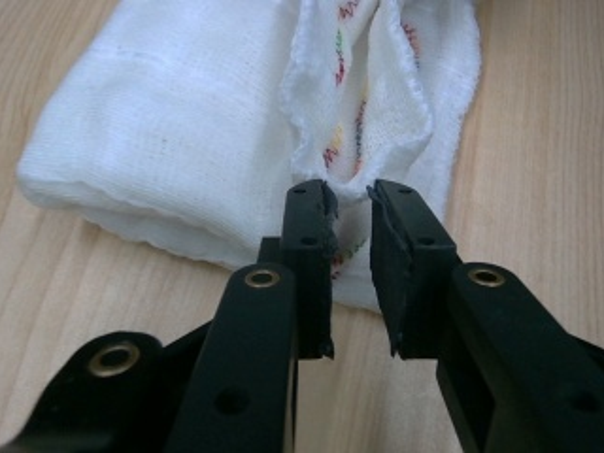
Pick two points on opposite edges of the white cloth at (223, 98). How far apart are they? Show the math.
True size ~ 13.5 cm
Edge pixels: (81, 56), (452, 165)
Size in pixels = sqrt((452 - 81)**2 + (165 - 56)**2) = 387 px
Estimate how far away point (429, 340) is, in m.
0.09
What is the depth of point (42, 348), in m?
0.13
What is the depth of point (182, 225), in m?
0.13
